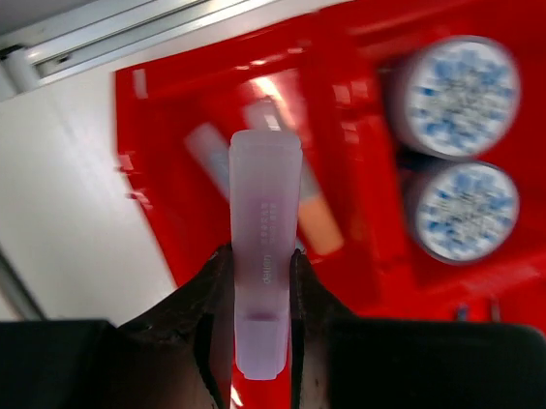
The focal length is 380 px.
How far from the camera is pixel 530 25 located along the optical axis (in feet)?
0.712

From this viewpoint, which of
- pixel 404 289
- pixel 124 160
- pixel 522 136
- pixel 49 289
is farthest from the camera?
pixel 49 289

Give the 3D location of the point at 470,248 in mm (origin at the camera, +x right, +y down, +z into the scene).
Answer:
(120, 27, 226)

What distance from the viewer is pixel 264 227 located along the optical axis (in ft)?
0.422

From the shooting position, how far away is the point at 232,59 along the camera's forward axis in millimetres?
212

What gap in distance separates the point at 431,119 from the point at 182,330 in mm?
179

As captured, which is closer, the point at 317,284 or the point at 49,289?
the point at 317,284

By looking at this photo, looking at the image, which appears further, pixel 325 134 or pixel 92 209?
pixel 92 209

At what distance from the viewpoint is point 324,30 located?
209 mm

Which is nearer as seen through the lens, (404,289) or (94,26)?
(404,289)

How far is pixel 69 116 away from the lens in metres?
0.249

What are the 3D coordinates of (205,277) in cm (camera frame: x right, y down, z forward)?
(-1.9, 2.0, 10.6)

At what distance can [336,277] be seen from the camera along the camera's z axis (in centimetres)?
27.4

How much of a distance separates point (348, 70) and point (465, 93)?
0.213ft

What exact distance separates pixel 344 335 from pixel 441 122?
0.197 m

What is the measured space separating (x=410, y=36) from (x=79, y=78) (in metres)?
0.214

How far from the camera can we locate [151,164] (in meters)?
0.199

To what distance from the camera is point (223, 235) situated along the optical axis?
0.271 metres

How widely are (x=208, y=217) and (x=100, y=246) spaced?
82 millimetres

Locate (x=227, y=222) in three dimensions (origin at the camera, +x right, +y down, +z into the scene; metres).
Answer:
(-0.032, 0.013, 0.272)

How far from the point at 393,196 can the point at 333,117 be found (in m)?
0.054

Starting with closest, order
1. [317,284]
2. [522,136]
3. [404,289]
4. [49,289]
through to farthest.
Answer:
[317,284], [404,289], [522,136], [49,289]

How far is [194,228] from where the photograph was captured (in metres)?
0.237
